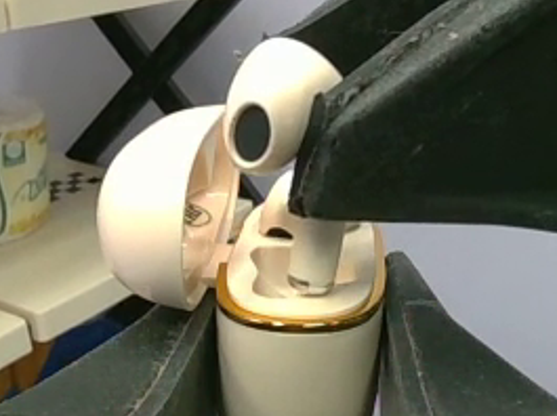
**Question:** If you measured the earbud at pixel column 278, row 80 with a tape, what would you get along its longest side? No need to be exact. Write numbers in words.
**Answer:** seventeen millimetres

**Question:** What is the distance between the camera and the charging case at pixel column 297, row 354? No need to be exact. Write numbers in words.
**Answer:** one hundred one millimetres

**Question:** Please report the distance between the lens and the earbud at pixel column 278, row 80. No need to be exact. Write numbers in words.
**Answer:** ninety-five millimetres

